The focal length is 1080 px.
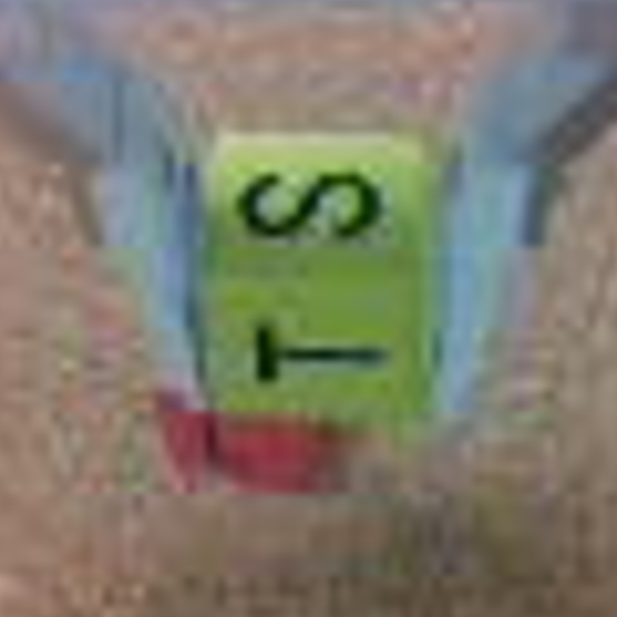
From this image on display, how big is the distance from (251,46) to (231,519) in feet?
0.602

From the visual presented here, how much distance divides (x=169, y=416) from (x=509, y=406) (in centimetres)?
9.0

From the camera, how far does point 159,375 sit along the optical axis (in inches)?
9.78

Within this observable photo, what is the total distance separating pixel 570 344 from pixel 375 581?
89 mm

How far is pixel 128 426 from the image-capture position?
0.284 meters

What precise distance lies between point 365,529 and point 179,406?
0.181ft

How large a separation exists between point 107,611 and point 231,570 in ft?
0.098

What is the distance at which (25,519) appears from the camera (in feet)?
0.880

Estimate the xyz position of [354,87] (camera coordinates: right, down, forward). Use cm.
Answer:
(1.6, -7.4, 36.5)

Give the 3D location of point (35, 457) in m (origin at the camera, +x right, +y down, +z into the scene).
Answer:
(-0.070, 0.038, 0.280)

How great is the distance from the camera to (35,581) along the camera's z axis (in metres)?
0.258

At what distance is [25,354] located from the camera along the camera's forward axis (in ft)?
0.986

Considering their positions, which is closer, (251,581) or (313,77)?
(251,581)

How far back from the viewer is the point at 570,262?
0.313 metres

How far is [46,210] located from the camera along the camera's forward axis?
0.335m

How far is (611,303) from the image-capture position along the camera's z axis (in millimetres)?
303

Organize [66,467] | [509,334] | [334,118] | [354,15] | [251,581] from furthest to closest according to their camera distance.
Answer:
1. [354,15]
2. [334,118]
3. [509,334]
4. [66,467]
5. [251,581]

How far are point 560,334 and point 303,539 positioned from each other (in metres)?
0.093

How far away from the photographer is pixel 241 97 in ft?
1.194

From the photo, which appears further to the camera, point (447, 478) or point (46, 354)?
point (46, 354)

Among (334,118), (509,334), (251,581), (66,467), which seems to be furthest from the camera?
(334,118)

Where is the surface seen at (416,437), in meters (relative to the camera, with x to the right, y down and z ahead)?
(0.028, 0.033, 0.278)

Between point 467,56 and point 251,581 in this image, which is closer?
point 251,581
